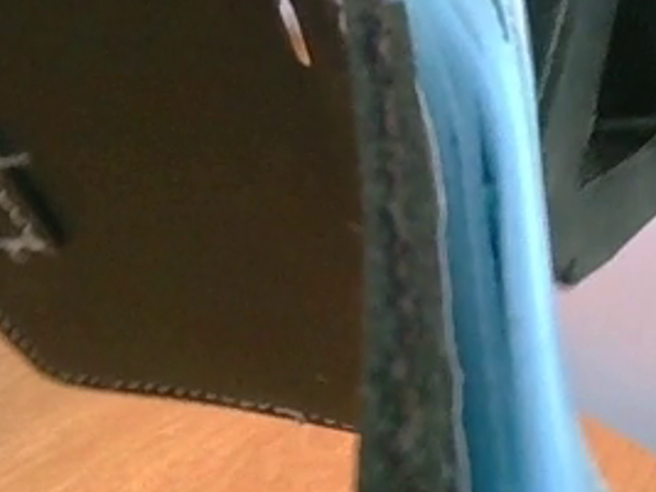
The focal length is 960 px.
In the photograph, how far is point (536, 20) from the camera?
0.380 ft

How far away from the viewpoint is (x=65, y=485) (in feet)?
1.901

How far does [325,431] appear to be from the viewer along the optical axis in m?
0.679

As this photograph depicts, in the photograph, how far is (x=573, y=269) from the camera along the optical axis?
113 mm

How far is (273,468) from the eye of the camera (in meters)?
0.635

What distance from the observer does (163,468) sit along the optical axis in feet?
2.006

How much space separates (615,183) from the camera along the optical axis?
0.412 feet
